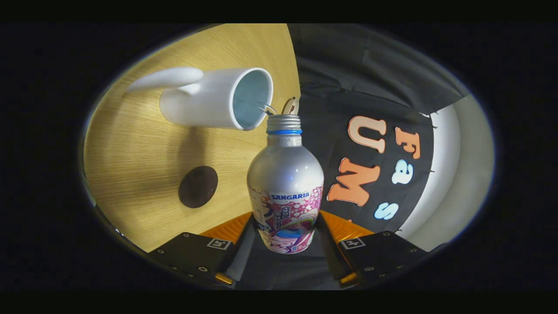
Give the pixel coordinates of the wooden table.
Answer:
(135, 148)

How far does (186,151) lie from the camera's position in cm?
18.0

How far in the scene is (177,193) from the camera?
0.575ft

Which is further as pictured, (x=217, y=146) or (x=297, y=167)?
(x=217, y=146)

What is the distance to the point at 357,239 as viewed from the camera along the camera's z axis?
0.231 ft

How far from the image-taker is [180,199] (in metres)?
0.18

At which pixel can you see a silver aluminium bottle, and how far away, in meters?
(285,183), 0.098 meters

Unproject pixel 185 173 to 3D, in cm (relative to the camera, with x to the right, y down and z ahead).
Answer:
(-16.0, 2.6, 18.7)

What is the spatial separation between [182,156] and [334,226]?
0.22 m

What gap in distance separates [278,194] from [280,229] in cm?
4.5

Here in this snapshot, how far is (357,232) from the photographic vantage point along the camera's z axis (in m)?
0.09

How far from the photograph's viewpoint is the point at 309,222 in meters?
0.12

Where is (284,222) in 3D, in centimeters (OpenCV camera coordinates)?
(0.1, 6.2, 10.8)

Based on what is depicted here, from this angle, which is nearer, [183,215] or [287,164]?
[287,164]

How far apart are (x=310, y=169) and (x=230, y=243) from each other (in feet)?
0.28

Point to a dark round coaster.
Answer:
(198, 186)

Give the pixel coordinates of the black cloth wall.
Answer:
(348, 78)

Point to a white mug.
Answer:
[218, 98]

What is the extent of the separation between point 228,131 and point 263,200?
0.750 feet

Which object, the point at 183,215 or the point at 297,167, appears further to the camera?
the point at 183,215

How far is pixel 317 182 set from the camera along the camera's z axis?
0.11 metres

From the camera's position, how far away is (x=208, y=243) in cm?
6.6
